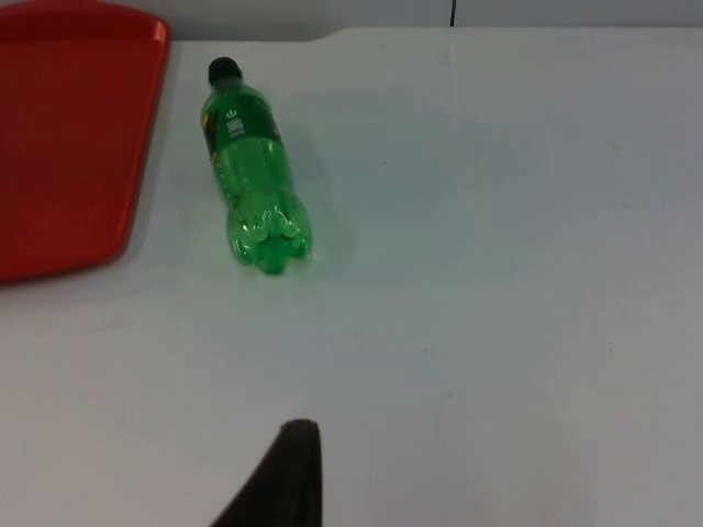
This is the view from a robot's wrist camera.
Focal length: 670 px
Width-wise, the bottle comes in at 2.2 inches.
